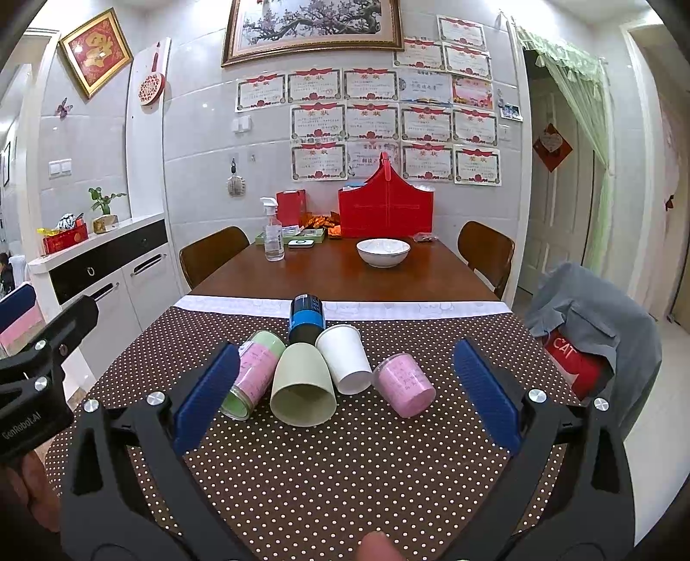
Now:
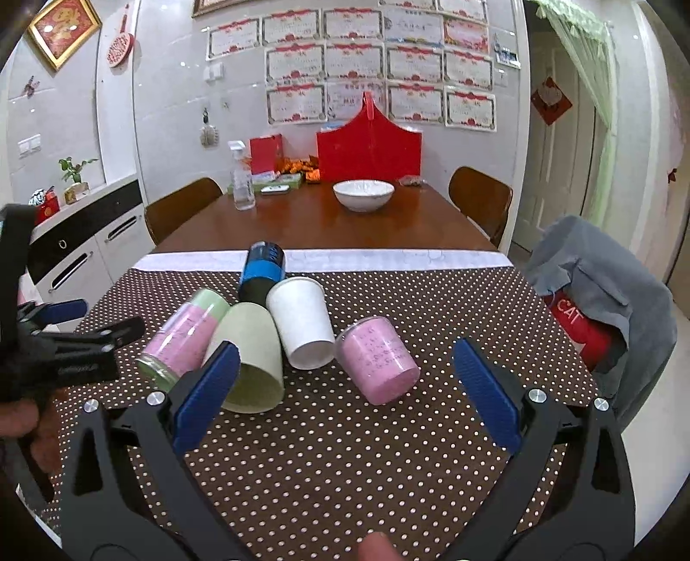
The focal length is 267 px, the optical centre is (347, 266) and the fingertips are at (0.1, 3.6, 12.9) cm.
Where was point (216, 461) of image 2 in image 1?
[276, 464]
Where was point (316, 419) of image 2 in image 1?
[358, 429]
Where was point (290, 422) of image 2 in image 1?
[338, 432]
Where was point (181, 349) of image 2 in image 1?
[250, 376]
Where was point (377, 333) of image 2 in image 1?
[405, 365]
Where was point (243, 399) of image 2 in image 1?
[300, 416]
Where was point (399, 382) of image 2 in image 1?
[421, 400]
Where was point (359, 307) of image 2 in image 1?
[386, 348]
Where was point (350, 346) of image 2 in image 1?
[384, 375]
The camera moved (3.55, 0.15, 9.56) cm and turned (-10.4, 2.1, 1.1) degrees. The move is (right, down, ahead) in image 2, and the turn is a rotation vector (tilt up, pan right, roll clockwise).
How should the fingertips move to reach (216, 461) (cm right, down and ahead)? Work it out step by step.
Same point in image 1: (276, 464)
Lens distortion: too large to triangulate
Estimated depth ≈ 17.3 cm
Right of the camera ≈ -12.0 cm
Down from the camera ≈ 17.9 cm
Offset = (right, down, depth) - fingertips = (-12.0, 17.9, 17.3) - (0.1, 3.6, 12.9) = (-12.1, 14.3, 4.4) cm
Would the fingertips close on that exact spot? no
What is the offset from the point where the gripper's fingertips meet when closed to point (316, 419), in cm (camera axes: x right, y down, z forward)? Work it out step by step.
Same point in image 1: (358, 429)
Lens distortion: too large to triangulate
Estimated depth ≈ 22.2 cm
Right of the camera ≈ -2.9 cm
Down from the camera ≈ 14.5 cm
Offset = (right, down, depth) - fingertips = (-2.9, 14.5, 22.2) - (0.1, 3.6, 12.9) = (-3.0, 10.9, 9.3) cm
Would the fingertips close on that exact spot? no
